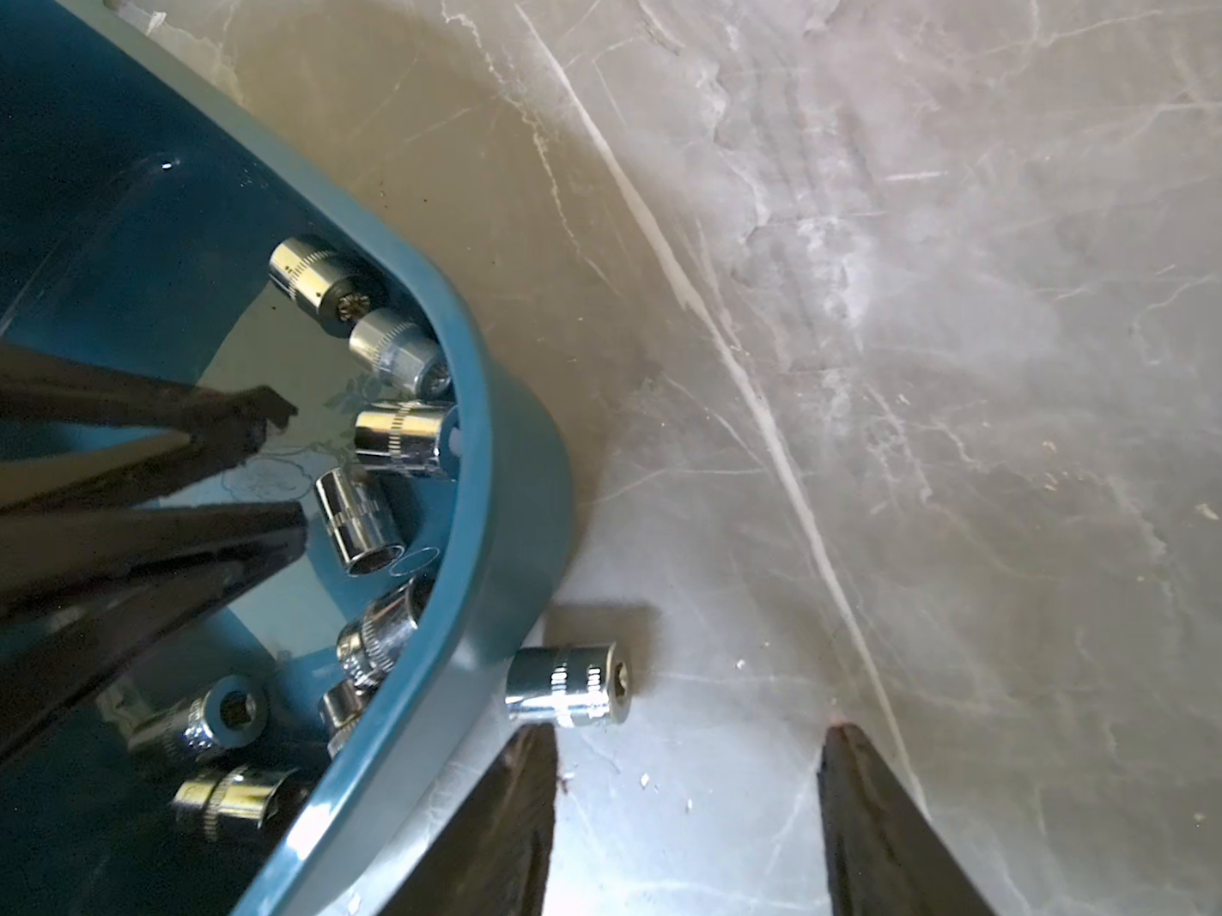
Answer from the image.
[request] Swinging the camera left or right would put the chrome socket near (404, 432) farther from the centre of view. Which is it?
[reply] right
[request] Relative to the chrome socket near (404, 432), is the camera's pointing error a leftward one?
[reply] no
